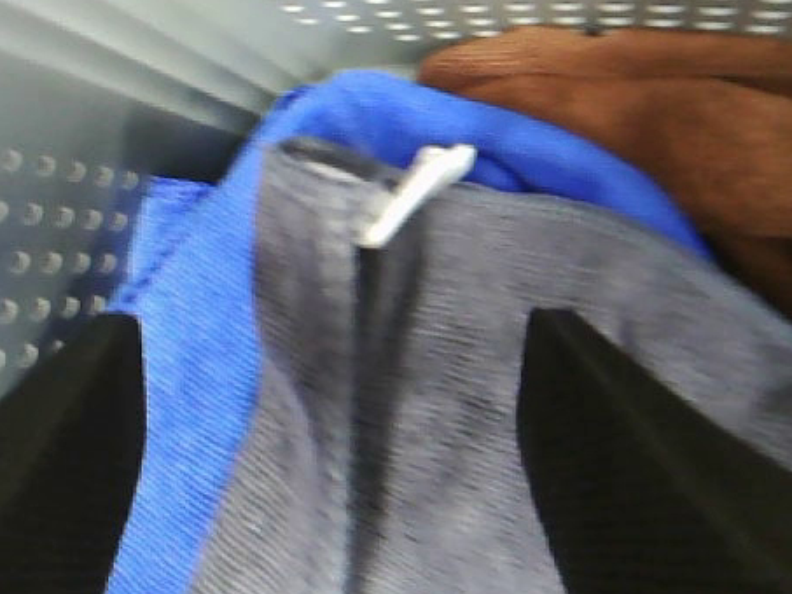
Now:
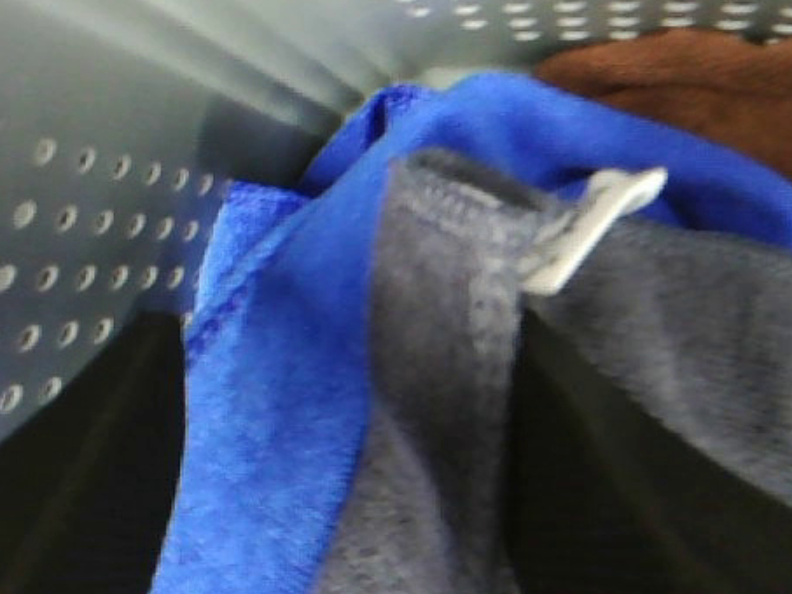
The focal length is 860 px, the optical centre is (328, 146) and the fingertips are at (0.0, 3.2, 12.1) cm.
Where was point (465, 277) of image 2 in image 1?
[314, 237]
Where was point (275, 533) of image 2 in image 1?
[186, 468]
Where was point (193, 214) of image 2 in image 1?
[117, 206]
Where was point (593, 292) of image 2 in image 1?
[437, 249]
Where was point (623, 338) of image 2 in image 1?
[461, 284]
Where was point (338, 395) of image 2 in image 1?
[234, 349]
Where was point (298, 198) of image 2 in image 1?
[207, 187]
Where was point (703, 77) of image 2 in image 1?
[548, 66]
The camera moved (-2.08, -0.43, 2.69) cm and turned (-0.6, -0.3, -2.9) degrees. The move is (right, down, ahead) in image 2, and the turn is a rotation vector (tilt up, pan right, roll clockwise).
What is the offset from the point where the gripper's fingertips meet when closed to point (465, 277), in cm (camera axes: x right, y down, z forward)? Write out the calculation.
Same point in image 1: (314, 237)
Lens distortion: small
Without the rotation = (314, 237) rotated by (0.6, 0.3, 2.9) degrees = (314, 227)
Shift in x = 314 − 465 = -151 px
Pixels from centre = 314 − 328 = -14 px
Depth = (focal length × move right − pixels from centre × move ahead) / shift = (860 × (-2.08) − (-14) × 2.69) / (-151) = (-1788.8 − (-37.66)) / (-151) = -1751.14 / (-151) = 11.6 cm
Right of the camera = (x − centre x) × depth / focal length = (465 − 328) × 11.6 / 860 = 1.8 cm
Down from the camera = (y − centre y) × depth / focal length = (277 − 146) × 11.6 / 860 = 1.8 cm
Offset = (right, down, depth) − fingertips = (1.8, 1.8, 11.6) − (0.0, 3.2, 12.1) = (1.8, -1.4, -0.5) cm
Between the fingers? maybe
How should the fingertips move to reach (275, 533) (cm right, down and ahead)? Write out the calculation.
Same point in image 1: (186, 468)
Lens distortion: small
Without the rotation = (186, 468) rotated by (0.6, 0.3, 2.9) degrees = (175, 450)
Shift in x = 175 − 275 = -100 px
Pixels from centre = 175 − 328 = -153 px
Depth = (focal length × move right − pixels from centre × move ahead) / shift = (860 × (-2.08) − (-153) × 2.69) / (-100) = (-1788.8 − (-411.57)) / (-100) = -1377.23 / (-100) = 13.8 cm
Right of the camera = (x − centre x) × depth / focal length = (275 − 328) × 13.8 / 860 = -0.9 cm
Down from the camera = (y − centre y) × depth / focal length = (533 − 146) × 13.8 / 860 = 6.2 cm
Offset = (right, down, depth) − fingertips = (-0.9, 6.2, 13.8) − (0.0, 3.2, 12.1) = (-0.9, 3.0, 1.7) cm
Between the fingers? no
